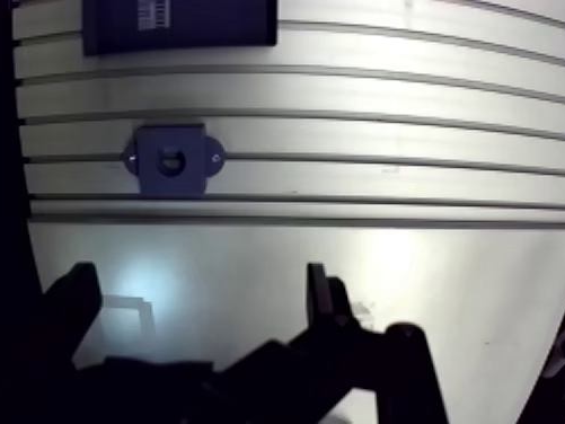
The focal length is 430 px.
Say how far the spot at pixel (208,177) is from the spot at pixel (372,77).
A. 219 millimeters B. 154 millimeters
A. 219 millimeters
What's the distance to the spot at pixel (208,177) from the camera position?
A. 330 millimeters B. 488 millimeters C. 223 millimeters D. 722 millimeters
B. 488 millimeters
What's the z-distance of the spot at pixel (188,360) from the camera?
A. 147 millimeters B. 291 millimeters C. 579 millimeters
C. 579 millimeters
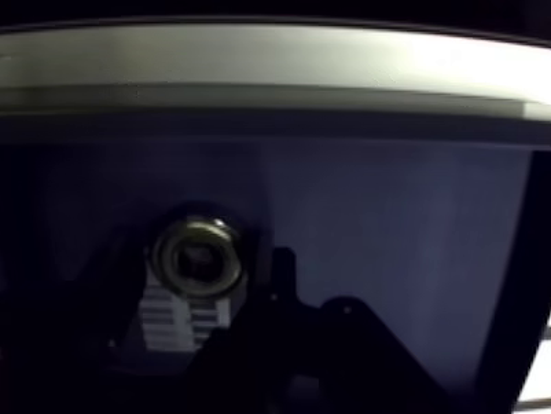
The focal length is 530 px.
Say how far the spot at pixel (73,83) is from the spot at pixel (13,131).
A. 29 millimeters B. 59 millimeters C. 120 millimeters
A. 29 millimeters
What's the distance to the spot at pixel (13,131) from the camera position?
A. 242 millimeters B. 90 millimeters C. 148 millimeters
C. 148 millimeters
What's the z-distance of the spot at pixel (316,183) from the camera?
A. 93 millimeters B. 50 millimeters C. 174 millimeters D. 27 millimeters
C. 174 millimeters
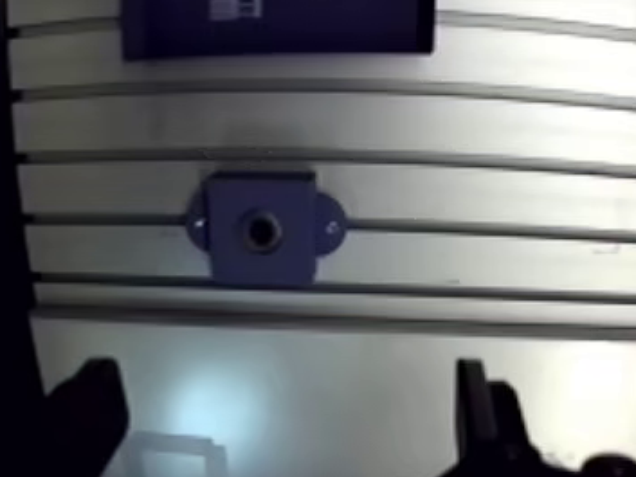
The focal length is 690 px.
Say how far the spot at pixel (472,157) is from the spot at pixel (604,152).
A. 175 millimeters B. 95 millimeters
B. 95 millimeters
What's the distance to the spot at pixel (229,447) from the camera position?
A. 563 millimeters B. 883 millimeters
A. 563 millimeters
What's the z-distance of the spot at pixel (209,357) from the camera?
A. 539 millimeters B. 270 millimeters
A. 539 millimeters
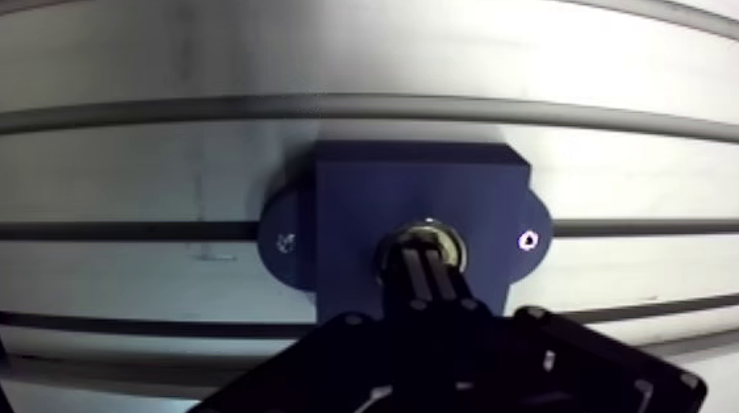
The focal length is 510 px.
Say how far the spot at pixel (270,224) is from the spot at pixel (600,243).
A. 148 millimeters B. 295 millimeters
A. 148 millimeters
What's the distance to the spot at pixel (406,165) from the camera position?
A. 167 millimeters B. 384 millimeters C. 583 millimeters D. 253 millimeters
A. 167 millimeters
What's the z-distance of the spot at pixel (600,243) from the camera?
A. 101 millimeters B. 1005 millimeters C. 217 millimeters D. 466 millimeters
C. 217 millimeters
